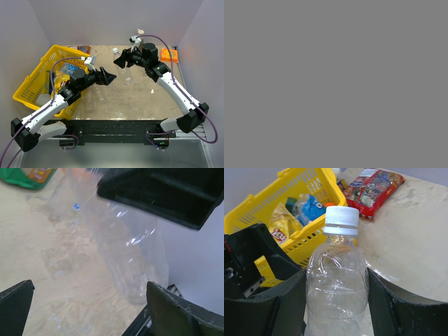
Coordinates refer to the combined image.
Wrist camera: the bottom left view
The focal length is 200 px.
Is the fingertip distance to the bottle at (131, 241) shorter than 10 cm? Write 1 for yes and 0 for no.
1
